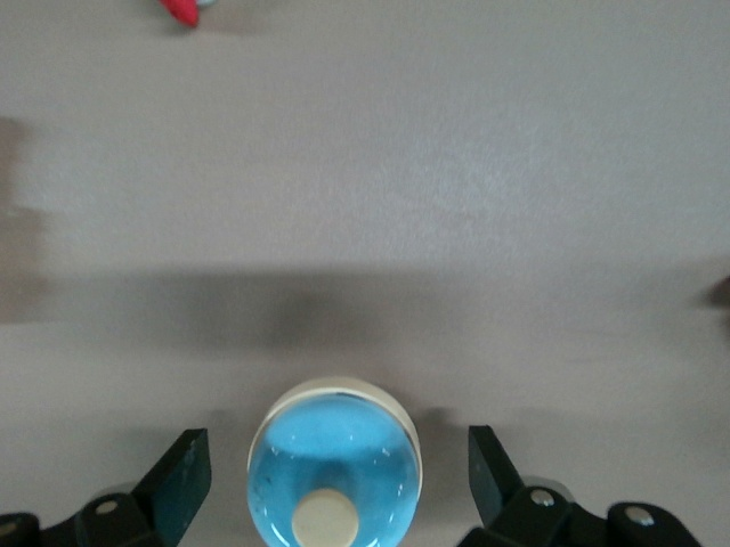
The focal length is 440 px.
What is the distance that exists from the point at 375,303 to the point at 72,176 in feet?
0.405

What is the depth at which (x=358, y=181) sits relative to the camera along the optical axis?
0.162 metres

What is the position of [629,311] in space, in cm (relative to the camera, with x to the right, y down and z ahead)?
(9.7, 1.4, 16.3)

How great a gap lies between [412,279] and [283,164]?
64 millimetres

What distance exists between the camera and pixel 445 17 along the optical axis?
6.23 inches

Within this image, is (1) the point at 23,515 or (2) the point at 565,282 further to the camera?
(2) the point at 565,282

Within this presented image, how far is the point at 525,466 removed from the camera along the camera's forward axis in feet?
0.549

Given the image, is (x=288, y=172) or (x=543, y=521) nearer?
(x=543, y=521)

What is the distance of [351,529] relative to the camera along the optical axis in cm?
12.8

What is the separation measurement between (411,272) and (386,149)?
4.6cm

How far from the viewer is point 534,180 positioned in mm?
161

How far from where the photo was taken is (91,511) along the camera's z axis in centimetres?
10.1

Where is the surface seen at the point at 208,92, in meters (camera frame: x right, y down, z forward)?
(-0.059, -0.067, 0.161)

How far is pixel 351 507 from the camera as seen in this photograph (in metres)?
0.130

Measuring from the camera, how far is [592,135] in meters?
0.159

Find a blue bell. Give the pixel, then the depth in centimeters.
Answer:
[334, 456], 13.7 centimeters

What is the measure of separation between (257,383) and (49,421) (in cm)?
8.3
